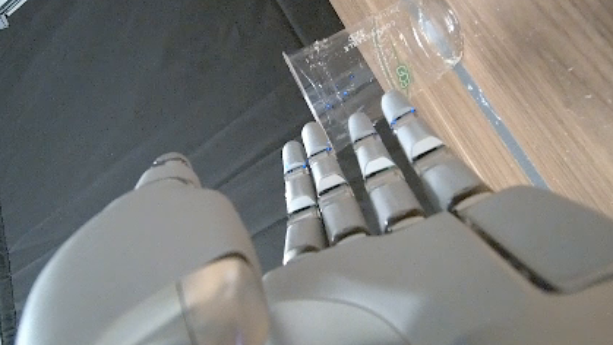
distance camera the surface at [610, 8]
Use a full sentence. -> The image puts the surface at [610, 8] at a depth of 13.3 centimetres.
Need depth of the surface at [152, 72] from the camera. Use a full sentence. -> The range from the camera to the surface at [152, 72] is 69.0 centimetres.
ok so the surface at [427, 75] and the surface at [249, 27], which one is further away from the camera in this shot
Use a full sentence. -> Comparing the surface at [427, 75] with the surface at [249, 27], the object at greater depth is the surface at [249, 27].
